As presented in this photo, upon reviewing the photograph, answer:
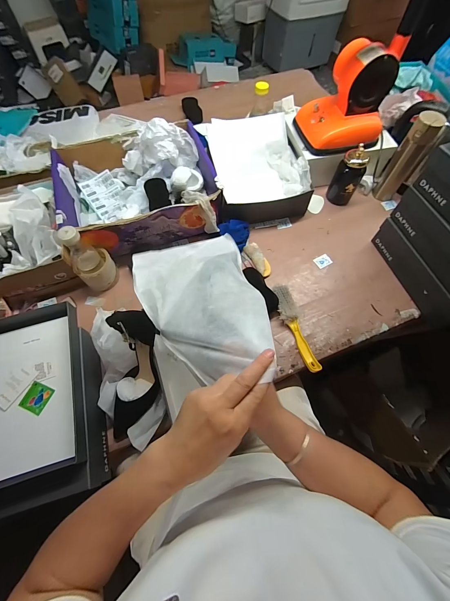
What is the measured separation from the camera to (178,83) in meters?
2.07

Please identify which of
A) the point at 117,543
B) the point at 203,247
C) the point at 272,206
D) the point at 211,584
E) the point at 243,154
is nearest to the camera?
the point at 211,584

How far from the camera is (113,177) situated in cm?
80.3

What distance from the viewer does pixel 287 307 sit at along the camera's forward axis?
0.65 m

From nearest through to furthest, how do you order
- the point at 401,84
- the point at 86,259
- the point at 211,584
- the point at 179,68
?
1. the point at 211,584
2. the point at 86,259
3. the point at 401,84
4. the point at 179,68

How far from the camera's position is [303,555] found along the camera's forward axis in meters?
0.23

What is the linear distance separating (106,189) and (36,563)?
819 mm

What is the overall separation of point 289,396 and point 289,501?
1.088 ft

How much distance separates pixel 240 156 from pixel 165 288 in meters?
0.62

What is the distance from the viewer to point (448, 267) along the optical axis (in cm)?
57.9

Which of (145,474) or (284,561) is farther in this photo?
(145,474)

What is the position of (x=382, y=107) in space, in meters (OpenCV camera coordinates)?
(0.486, -0.595, 0.817)

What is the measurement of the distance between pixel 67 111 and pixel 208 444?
125.0cm

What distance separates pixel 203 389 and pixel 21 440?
0.41m

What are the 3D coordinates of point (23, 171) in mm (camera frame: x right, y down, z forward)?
(-592, -379, 775)

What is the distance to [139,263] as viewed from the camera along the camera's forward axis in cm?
49.5

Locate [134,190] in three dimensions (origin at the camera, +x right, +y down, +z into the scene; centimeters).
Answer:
(-25.9, -31.5, 76.0)

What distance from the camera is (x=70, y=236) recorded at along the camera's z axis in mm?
558

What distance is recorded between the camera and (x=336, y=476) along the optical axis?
331 millimetres

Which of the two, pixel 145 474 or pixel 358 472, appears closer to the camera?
pixel 145 474

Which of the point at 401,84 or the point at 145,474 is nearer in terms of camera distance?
the point at 145,474

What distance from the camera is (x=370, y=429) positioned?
1021 mm

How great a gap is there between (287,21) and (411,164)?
2.08 meters
